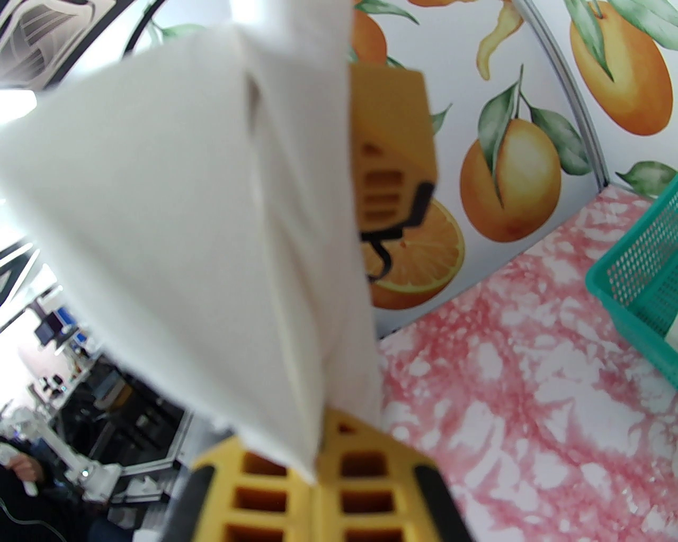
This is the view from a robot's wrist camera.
What's the horizontal offset of the white paper at [180, 187] from the tool tip in this view (cm)? Answer in JSON. Use signs: + is left.
=> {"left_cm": 2.4}
Is moving up or moving down in the wrist cam view what aims the gripper at the white paper at [180, 187]? Answer in JSON.
=> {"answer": "up"}
